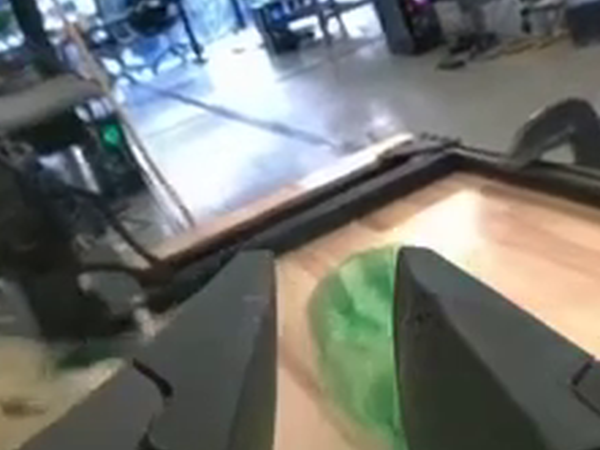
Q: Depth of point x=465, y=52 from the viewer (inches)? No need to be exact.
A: 185 in.
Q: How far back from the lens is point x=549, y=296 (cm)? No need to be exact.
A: 54 cm.
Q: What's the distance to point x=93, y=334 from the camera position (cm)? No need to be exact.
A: 71 cm.
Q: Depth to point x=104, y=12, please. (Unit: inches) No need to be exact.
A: 212 in.
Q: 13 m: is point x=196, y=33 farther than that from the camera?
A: No.
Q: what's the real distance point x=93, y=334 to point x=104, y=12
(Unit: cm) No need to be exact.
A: 501 cm.
